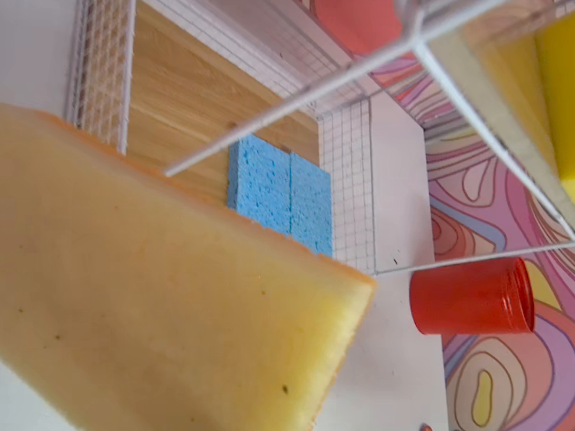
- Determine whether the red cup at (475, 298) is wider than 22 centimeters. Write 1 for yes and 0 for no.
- 0
